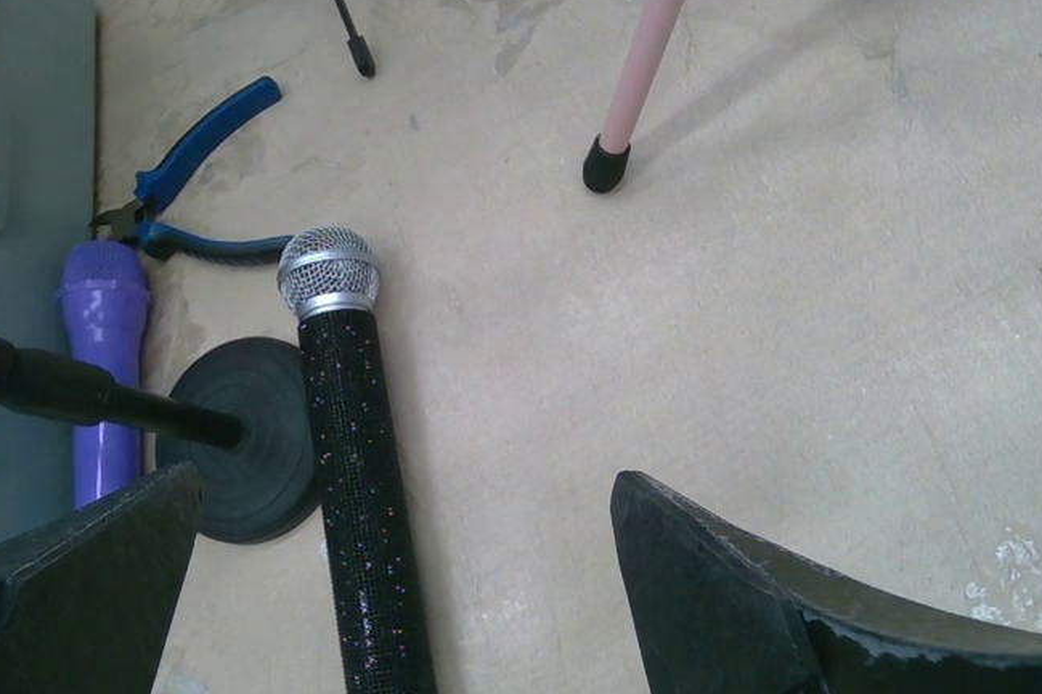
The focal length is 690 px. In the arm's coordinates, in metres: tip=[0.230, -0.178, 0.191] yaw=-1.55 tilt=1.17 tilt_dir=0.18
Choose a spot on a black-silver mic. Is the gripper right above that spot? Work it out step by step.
Black-silver mic: at (360, 492)
Going straight down, the gripper lands at: (563, 535)
Offset right in the picture ≈ -0.083 m
Offset up in the picture ≈ 0.018 m
Picture right, in the arm's axes = (cos(yaw), sin(yaw)) = (cos(-1.55), sin(-1.55)) = (0.021, -1.000)
Picture up, in the arm's axes = (-sin(yaw), cos(yaw)) = (1.000, 0.021)
Move = offset right × picture right + offset up × picture up = -0.083 × (0.021, -1.000) + 0.018 × (1.000, 0.021) = (0.016, 0.083) m
Target = tip + move = (0.230, -0.178) + (0.016, 0.083) = (0.246, -0.095) m
Length of the move = √(0.016² + 0.083²) = 0.085 m
Lined up (within 0.02 m)? 0.085 ≥ 0.02, so no
